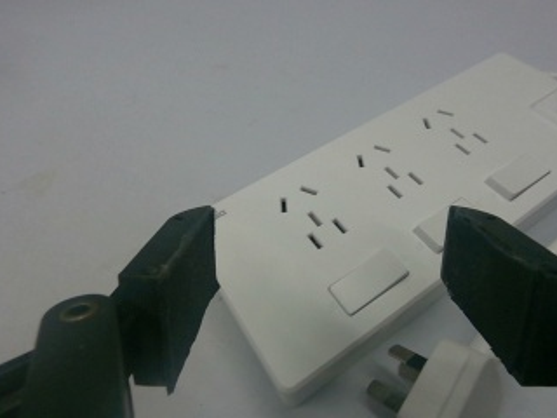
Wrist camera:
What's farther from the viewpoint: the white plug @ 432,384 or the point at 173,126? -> The point at 173,126.
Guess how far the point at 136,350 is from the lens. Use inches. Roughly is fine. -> Around 3 in.
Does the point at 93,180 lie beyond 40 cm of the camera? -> No.
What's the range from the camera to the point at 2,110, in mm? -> Around 271 mm.
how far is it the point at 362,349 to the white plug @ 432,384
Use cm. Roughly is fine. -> Around 3 cm.
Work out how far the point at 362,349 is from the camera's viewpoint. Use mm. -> Around 140 mm.
